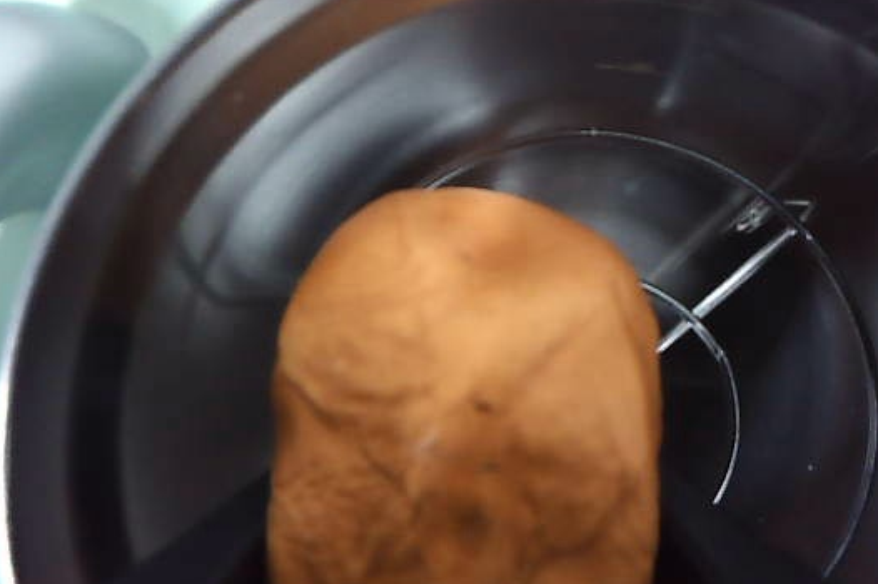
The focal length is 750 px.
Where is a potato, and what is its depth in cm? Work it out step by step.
Pixel: (464, 443)
Endpoints: (276, 436), (660, 436)
Size in the image = 660 - 276 = 384 px
Real size ≈ 4.4 cm
Depth = focal length * real size / size in the image = 750 * 4.4 / 384 = 8.6 cm
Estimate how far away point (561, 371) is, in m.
0.08
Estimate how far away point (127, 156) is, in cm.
12.0
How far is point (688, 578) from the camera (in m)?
0.08
